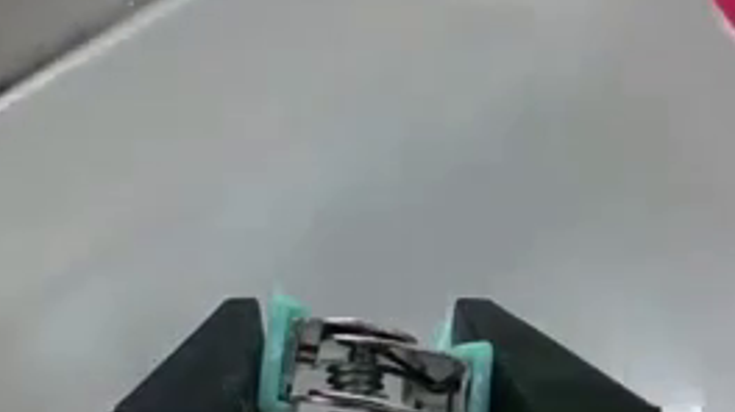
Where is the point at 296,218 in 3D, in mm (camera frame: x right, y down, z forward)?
(-17, 3, 210)

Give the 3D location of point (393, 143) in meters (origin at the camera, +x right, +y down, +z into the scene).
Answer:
(0.006, -0.015, 0.217)

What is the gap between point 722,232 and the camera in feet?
0.707

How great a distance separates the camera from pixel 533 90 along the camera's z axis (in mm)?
223

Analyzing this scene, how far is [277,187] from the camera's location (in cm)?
21.1

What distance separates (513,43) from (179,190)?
0.292 ft

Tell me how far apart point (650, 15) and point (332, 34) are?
0.222ft

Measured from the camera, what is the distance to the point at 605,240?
0.704 feet

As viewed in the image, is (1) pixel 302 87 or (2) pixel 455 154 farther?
(2) pixel 455 154

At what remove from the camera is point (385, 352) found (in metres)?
0.091

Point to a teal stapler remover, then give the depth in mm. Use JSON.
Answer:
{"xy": [354, 379], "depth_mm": 90}

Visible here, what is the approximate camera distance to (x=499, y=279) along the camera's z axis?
0.211 metres

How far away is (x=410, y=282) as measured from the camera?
8.23 inches

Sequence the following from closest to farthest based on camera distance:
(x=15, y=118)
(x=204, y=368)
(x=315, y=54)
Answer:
1. (x=204, y=368)
2. (x=15, y=118)
3. (x=315, y=54)

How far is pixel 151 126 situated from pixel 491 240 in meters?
0.087

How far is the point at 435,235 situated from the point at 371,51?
0.147ft

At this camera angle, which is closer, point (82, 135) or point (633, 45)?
point (82, 135)

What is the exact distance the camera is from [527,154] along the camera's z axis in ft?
0.718
